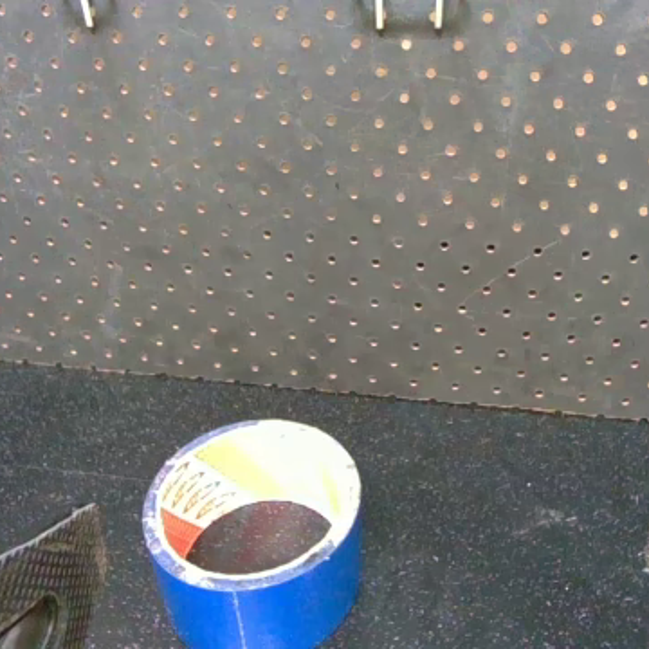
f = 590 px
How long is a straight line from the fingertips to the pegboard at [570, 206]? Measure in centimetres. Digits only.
25.6
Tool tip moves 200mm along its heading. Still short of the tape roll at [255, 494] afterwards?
No
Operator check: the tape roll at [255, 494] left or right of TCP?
left
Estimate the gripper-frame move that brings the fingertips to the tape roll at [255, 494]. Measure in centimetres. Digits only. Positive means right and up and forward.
-6.4, -13.9, 14.7
